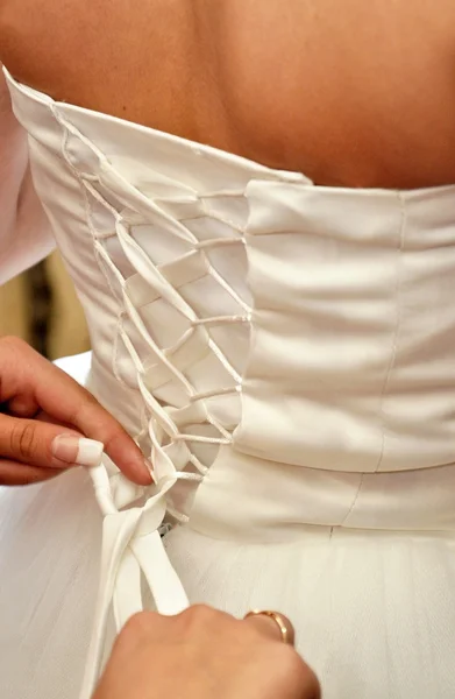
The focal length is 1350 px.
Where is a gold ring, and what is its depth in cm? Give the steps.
Position in the image: (279, 623)
Endpoints: (253, 609), (293, 636)
Size in pixels = √((293 - 253)² + (636 - 609)²) = 48 px
Physical size ≈ 1.7 cm
Depth = focal length × physical size / size in pixels = 1350 × 1.7 / 48 = 47.8 cm
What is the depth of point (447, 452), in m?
0.523
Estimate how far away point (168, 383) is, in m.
0.565
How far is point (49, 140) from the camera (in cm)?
56.6
